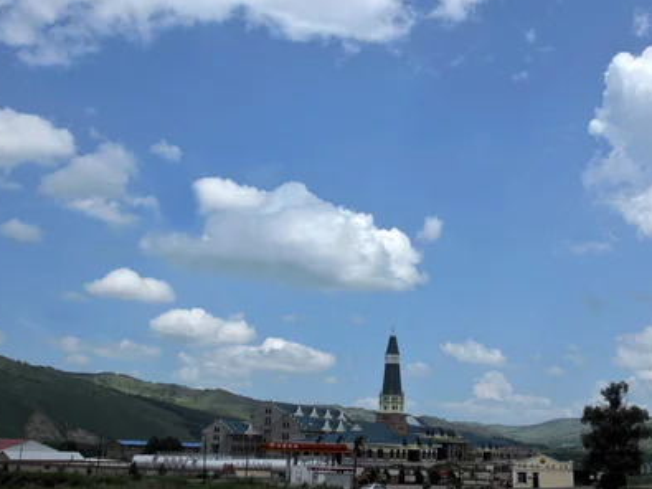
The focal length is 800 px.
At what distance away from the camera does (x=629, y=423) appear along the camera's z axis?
74761mm

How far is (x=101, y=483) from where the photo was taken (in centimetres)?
7221

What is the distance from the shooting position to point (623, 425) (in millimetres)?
74611

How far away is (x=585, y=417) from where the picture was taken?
7637 cm

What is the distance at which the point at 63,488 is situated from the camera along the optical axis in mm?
67112
